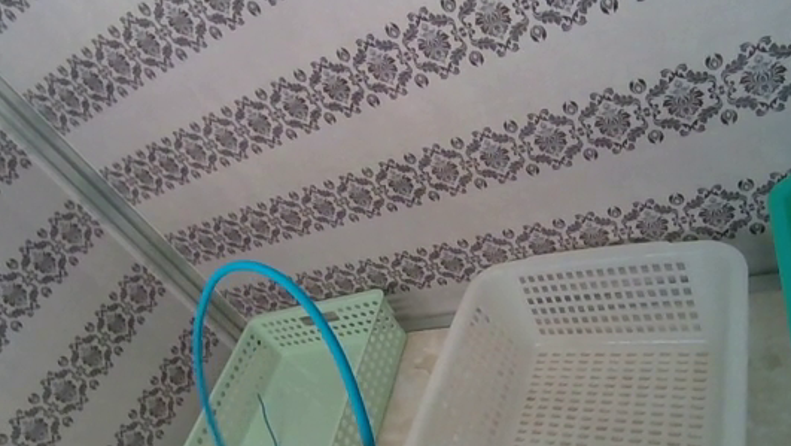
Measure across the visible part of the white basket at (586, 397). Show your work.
Real span ~ 26.2 cm
Edges: (416, 421), (744, 429)
Span in pixels = sqrt((744 - 416)**2 + (429 - 421)**2) = 328 px
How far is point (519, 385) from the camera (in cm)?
63.2
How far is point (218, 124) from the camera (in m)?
0.705
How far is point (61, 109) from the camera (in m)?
0.775
